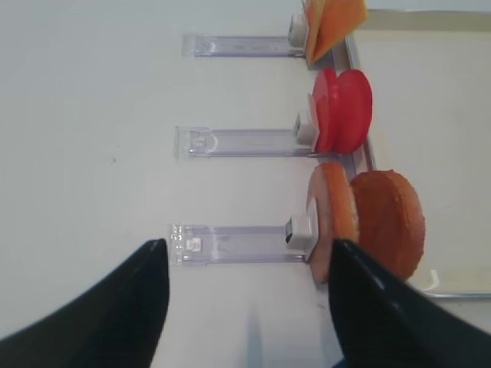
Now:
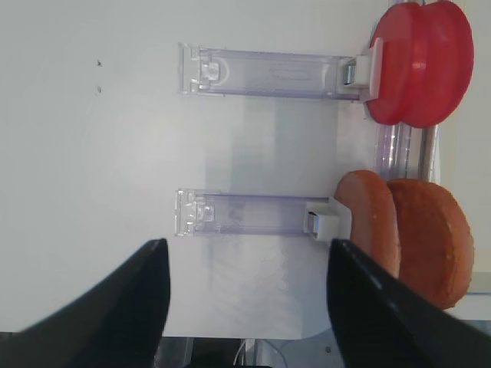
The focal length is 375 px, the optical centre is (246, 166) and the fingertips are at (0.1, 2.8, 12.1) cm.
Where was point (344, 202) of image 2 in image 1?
[310, 196]
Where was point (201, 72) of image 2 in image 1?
[192, 143]
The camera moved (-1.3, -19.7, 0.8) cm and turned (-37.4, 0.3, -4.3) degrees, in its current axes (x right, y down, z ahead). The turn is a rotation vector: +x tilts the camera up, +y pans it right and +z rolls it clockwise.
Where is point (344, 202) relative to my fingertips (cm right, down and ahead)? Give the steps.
Match in image 1: (310, 196)
Lens distortion: small
Corrected for the turn = (310, 196) rotated by (37.4, -0.3, 4.3) degrees = (327, -69)
Parallax in y = -69 - 202 = -271 px
Pixels from centre = -69 - 166 = -235 px
Depth = (focal length * move down - pixels from centre * move ahead) / parallax = (375 * (-19.7) - (-235) * 0.8) / (-271) = (-7387.5 - (-188)) / (-271) = -7199.5 / (-271) = 26.6 cm
Right of the camera = (x - centre x) * depth / focal length = (344 - 246) * 26.6 / 375 = 7.0 cm
Down from the camera = (y - centre y) * depth / focal length = (202 - 166) * 26.6 / 375 = 2.6 cm
From the fingertips = (right, down, depth) - fingertips = (7.0, 2.6, 26.6) - (0.1, 2.8, 12.1) = (6.9, -0.2, 14.5) cm
If I closed now, would that point be between the fingertips? no
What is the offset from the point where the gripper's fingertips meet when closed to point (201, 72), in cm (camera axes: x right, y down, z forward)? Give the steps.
Match in image 1: (192, 143)
Lens distortion: small
Corrected for the turn = (192, 143) rotated by (37.4, -0.3, 4.3) degrees = (186, -165)
Parallax in y = -165 - 72 = -237 px
Pixels from centre = -165 - 166 = -331 px
Depth = (focal length * move down - pixels from centre * move ahead) / parallax = (375 * (-19.7) - (-331) * 0.8) / (-237) = (-7387.5 - (-264.8)) / (-237) = -7122.7 / (-237) = 30.1 cm
Right of the camera = (x - centre x) * depth / focal length = (201 - 246) * 30.1 / 375 = -3.6 cm
Down from the camera = (y - centre y) * depth / focal length = (72 - 166) * 30.1 / 375 = -7.5 cm
From the fingertips = (right, down, depth) - fingertips = (-3.6, -7.5, 30.1) - (0.1, 2.8, 12.1) = (-3.7, -10.3, 18.0) cm
If I closed now, would that point be between the fingertips? no
